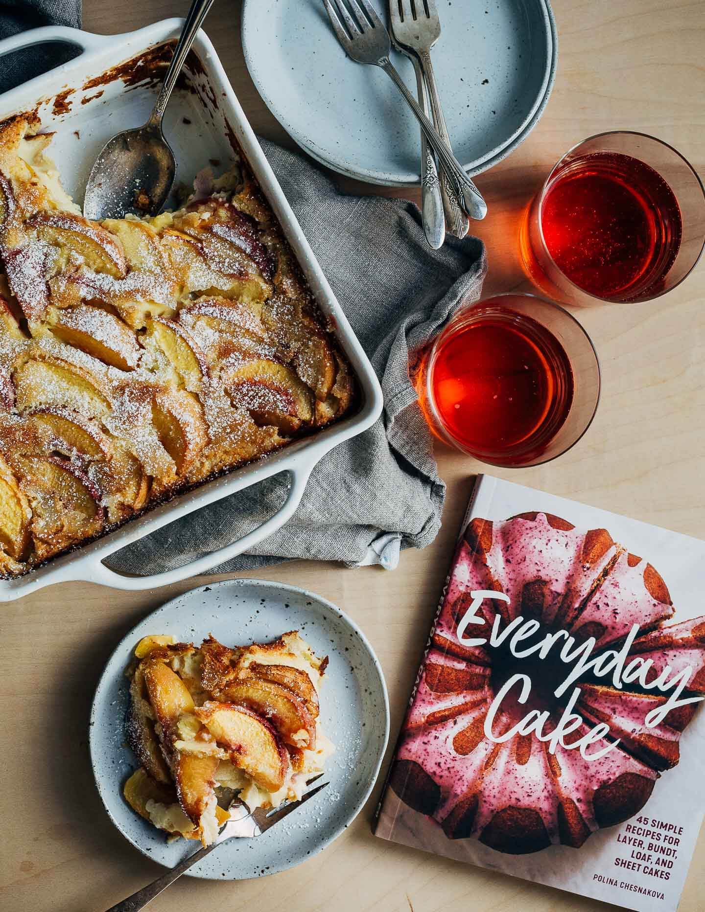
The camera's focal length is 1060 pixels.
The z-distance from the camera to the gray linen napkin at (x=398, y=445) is 59.2cm.
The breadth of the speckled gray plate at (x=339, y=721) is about 17.6cm.
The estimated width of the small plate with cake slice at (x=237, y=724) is 17.2cm.
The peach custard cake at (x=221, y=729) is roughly 11.3cm across.
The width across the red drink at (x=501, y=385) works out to 8.4cm.
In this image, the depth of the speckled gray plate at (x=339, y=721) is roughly 61.1cm.
